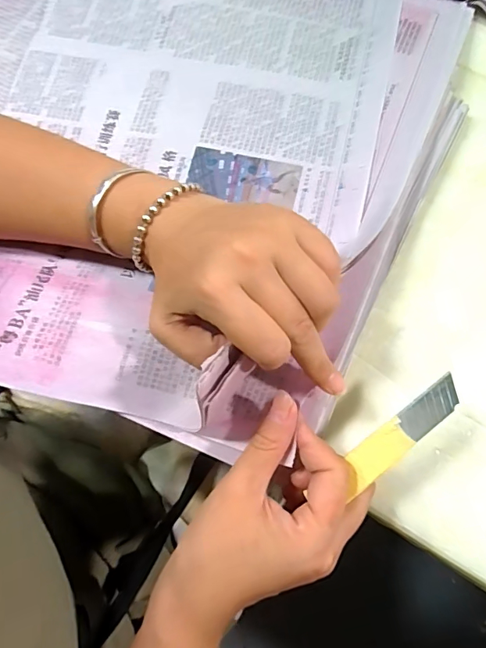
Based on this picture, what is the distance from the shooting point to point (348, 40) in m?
0.320

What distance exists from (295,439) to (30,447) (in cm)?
32.4

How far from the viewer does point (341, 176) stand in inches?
11.42

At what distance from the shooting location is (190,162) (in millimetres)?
309

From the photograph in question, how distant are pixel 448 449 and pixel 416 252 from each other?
134 mm

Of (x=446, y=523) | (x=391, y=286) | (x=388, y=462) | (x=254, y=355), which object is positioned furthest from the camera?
(x=391, y=286)

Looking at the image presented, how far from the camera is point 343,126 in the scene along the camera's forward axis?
0.985ft

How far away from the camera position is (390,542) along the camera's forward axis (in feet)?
3.054

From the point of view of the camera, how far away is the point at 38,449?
1.490 feet

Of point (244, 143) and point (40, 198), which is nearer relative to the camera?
point (40, 198)

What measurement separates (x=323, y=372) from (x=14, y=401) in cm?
38.3

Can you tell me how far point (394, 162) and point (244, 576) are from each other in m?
0.263

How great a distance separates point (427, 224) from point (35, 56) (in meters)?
0.316

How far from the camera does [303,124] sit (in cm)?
30.3

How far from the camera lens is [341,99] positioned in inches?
12.06

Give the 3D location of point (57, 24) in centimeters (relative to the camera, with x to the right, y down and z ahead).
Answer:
(-13.8, -22.7, 35.2)

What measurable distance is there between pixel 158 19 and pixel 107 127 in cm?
10.0

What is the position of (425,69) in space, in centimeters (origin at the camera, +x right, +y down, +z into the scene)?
(13.6, -18.8, 31.0)

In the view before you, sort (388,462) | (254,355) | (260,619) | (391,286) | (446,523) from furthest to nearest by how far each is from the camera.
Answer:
(260,619), (391,286), (446,523), (388,462), (254,355)

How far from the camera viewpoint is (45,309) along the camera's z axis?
281 mm

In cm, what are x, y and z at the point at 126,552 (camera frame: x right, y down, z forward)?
(-9.8, 19.8, 40.0)

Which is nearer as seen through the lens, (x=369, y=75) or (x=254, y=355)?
(x=254, y=355)

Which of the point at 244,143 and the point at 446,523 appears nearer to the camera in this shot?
the point at 446,523
